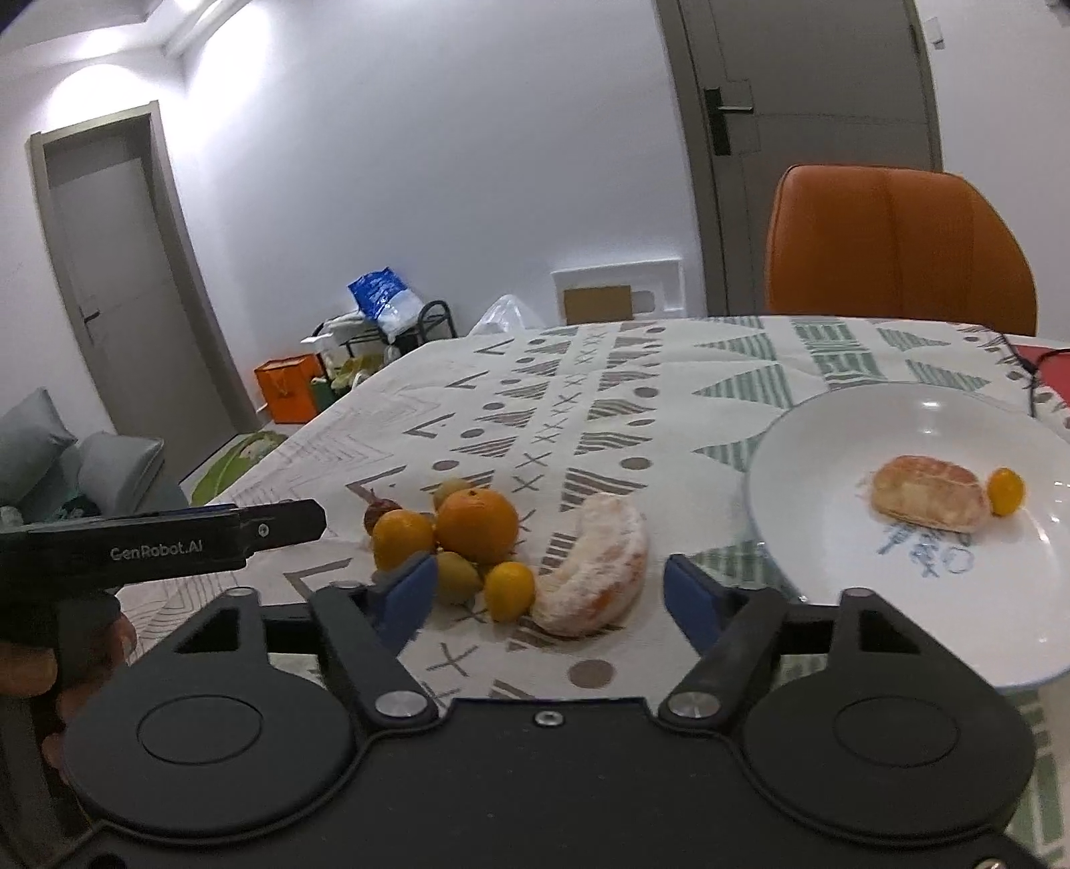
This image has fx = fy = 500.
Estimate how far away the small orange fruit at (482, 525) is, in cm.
25.6
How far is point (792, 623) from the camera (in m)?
0.080
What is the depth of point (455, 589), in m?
0.226
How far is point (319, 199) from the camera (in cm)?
185.0
